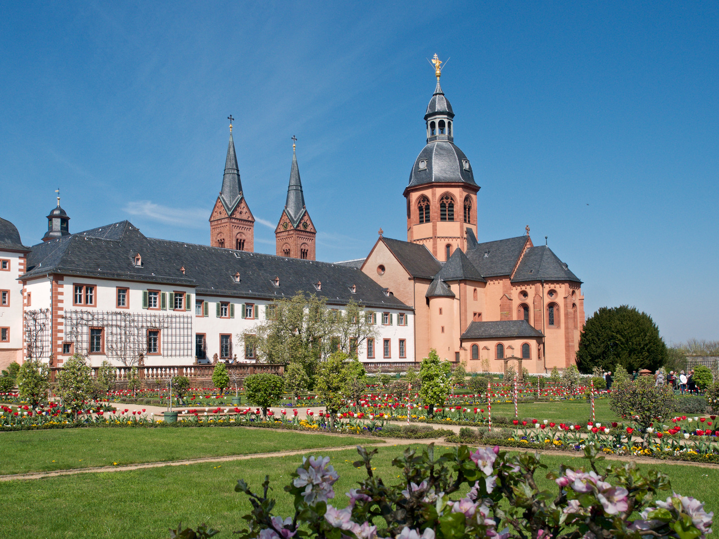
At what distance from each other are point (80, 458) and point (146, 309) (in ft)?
106

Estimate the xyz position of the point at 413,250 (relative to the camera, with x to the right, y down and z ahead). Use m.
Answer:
(5.96, -2.11, 69.50)

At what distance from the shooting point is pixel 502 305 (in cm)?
6656

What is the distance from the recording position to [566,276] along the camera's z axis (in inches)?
2501

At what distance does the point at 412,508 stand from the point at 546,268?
212 ft

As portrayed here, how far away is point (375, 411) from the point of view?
71.9 ft

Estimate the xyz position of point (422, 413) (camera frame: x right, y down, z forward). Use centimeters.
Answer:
(226, 515, 2258)

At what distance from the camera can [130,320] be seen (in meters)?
42.5

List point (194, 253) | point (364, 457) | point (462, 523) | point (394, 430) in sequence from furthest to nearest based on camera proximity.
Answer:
point (194, 253) > point (394, 430) > point (364, 457) > point (462, 523)

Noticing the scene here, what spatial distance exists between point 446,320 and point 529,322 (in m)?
8.62

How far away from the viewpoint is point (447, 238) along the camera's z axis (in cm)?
7119

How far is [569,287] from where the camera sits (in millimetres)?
63438

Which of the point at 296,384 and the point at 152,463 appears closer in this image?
the point at 152,463

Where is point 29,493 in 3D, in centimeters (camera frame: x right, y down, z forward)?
(-486, 330, 930)

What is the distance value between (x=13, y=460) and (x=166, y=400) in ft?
57.2

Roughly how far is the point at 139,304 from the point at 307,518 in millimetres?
43531

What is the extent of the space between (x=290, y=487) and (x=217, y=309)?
1886 inches

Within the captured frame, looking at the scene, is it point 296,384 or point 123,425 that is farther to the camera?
point 296,384

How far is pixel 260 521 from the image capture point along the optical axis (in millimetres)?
2604

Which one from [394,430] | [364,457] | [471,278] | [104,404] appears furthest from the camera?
[471,278]

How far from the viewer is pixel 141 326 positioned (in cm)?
4300

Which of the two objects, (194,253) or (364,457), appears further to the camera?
(194,253)

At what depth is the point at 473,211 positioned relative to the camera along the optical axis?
7300cm
